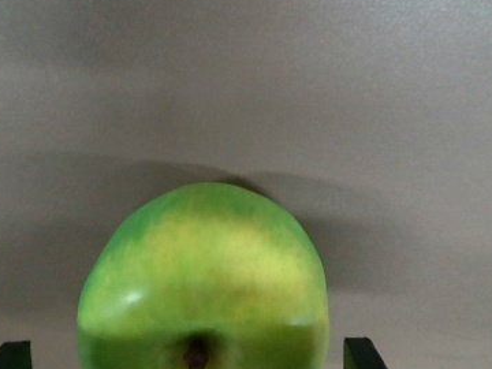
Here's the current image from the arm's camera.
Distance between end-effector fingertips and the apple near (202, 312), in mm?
25 mm
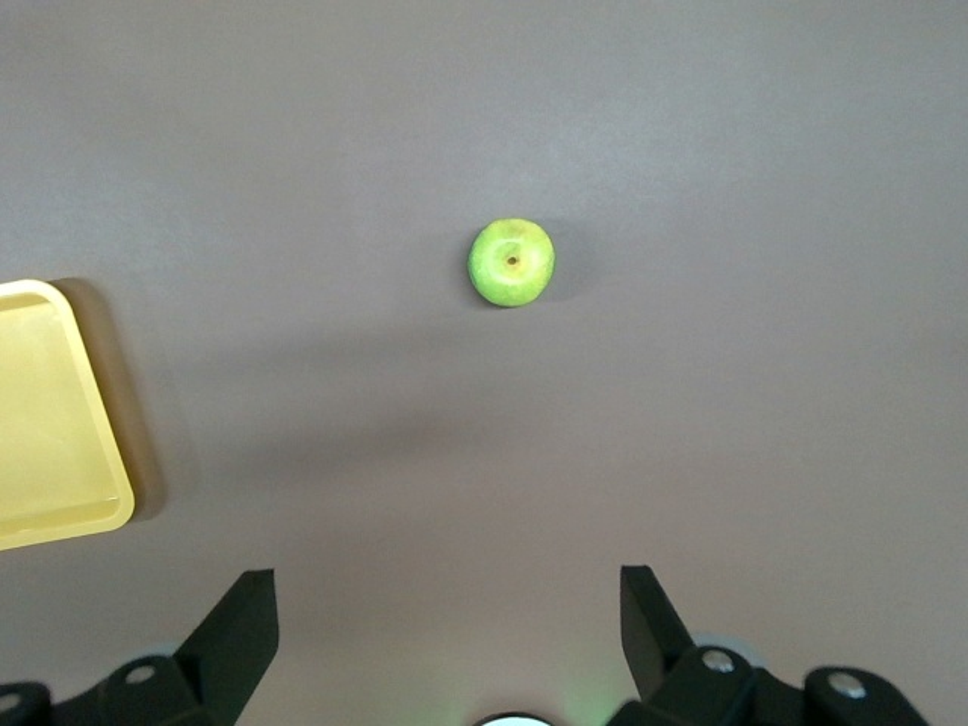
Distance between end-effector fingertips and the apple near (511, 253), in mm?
378 mm
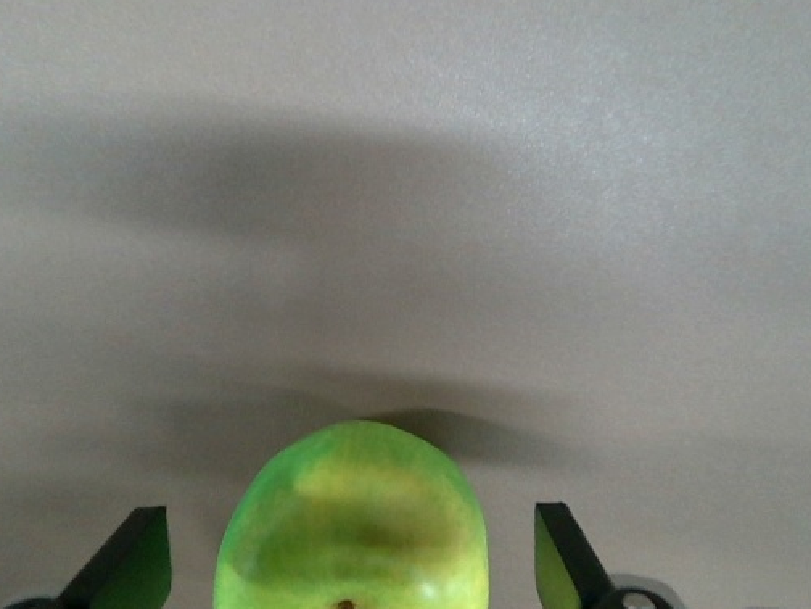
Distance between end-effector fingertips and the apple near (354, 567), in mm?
13 mm
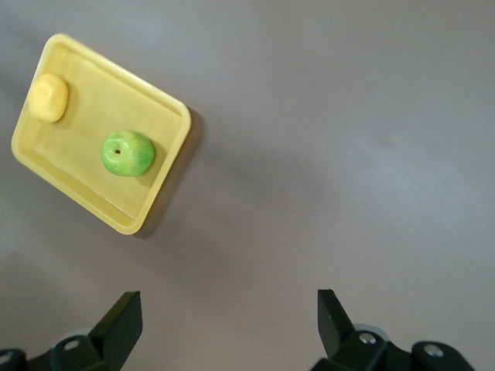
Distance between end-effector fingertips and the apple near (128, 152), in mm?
382 mm
